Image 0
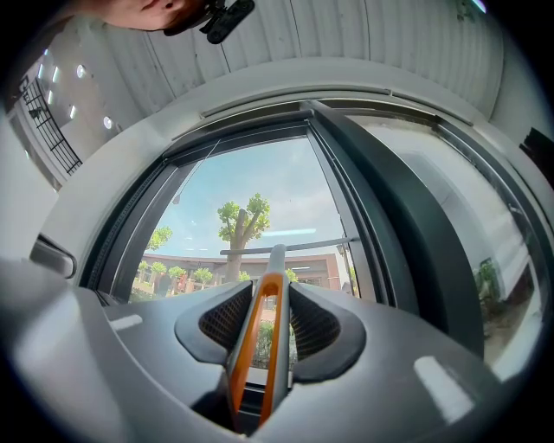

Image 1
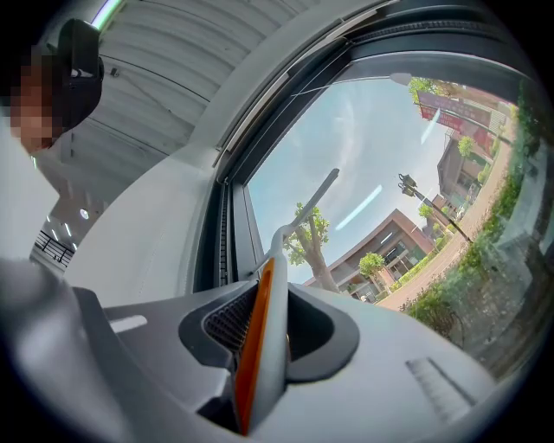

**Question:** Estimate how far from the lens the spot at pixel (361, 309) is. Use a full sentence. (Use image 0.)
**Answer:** The camera sees the spot at pixel (361, 309) at a depth of 5.1 cm.

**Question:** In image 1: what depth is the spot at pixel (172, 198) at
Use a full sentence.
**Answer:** The spot at pixel (172, 198) appears at a camera distance of 34.3 cm.

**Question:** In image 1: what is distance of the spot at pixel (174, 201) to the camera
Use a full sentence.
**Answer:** Along the camera's viewing axis, the spot at pixel (174, 201) is 33.6 cm out.

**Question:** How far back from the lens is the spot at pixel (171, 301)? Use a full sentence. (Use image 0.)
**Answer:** The camera is separated from the spot at pixel (171, 301) by 5.0 cm.

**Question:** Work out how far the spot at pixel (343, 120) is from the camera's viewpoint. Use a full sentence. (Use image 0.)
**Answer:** The photo places the spot at pixel (343, 120) at a depth of 31.9 cm.

